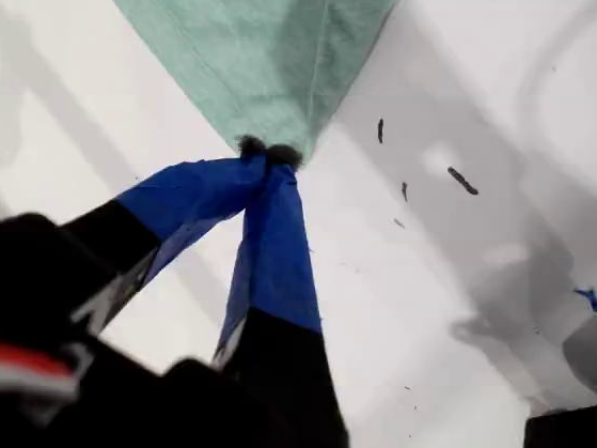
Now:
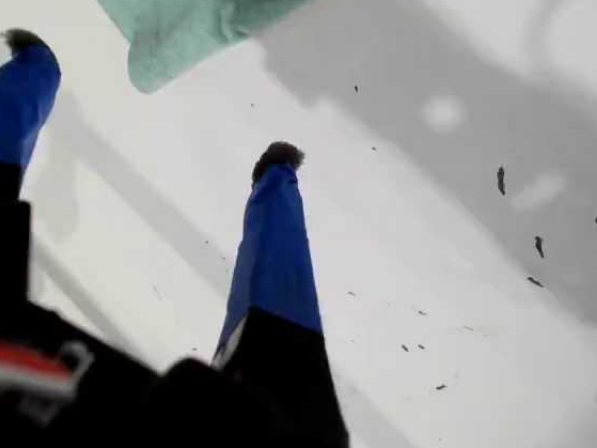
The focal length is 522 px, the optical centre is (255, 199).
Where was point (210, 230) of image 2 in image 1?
[145, 156]
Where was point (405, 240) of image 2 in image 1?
[318, 176]
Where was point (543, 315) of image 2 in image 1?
[425, 255]
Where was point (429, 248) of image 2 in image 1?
[338, 186]
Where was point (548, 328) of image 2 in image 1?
[429, 267]
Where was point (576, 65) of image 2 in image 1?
[473, 20]
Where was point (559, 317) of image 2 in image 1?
[438, 256]
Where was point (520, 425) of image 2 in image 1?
[398, 360]
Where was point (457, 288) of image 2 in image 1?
[358, 225]
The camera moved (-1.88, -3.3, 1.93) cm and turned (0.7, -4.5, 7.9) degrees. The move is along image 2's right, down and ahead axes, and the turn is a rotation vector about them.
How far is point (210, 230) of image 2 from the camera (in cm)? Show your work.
In image 1: (145, 156)
Lens distortion: small
Corrected for the turn = (145, 156) rotated by (-0.7, 4.5, -7.9) degrees = (183, 175)
Shift in y = 175 − 230 = -55 px
Pixels from centre = 175 − 199 = -24 px
Depth = (focal length × move down − pixels from centre × move ahead) ÷ shift = (522 × (-3.3) − (-24) × 1.93) ÷ (-55) = (-1722.6 − (-46.32)) ÷ (-55) = -1676.28 ÷ (-55) = 30.5 cm
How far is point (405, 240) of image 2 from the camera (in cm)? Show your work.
In image 1: (318, 176)
Lens distortion: small
Corrected for the turn = (318, 176) rotated by (-0.7, 4.5, -7.9) degrees = (357, 171)
Shift in y = 171 − 240 = -69 px
Pixels from centre = 171 − 199 = -28 px
Depth = (focal length × move down − pixels from centre × move ahead) ÷ shift = (522 × (-3.3) − (-28) × 1.93) ÷ (-69) = (-1722.6 − (-54.04)) ÷ (-69) = -1668.56 ÷ (-69) = 24.2 cm
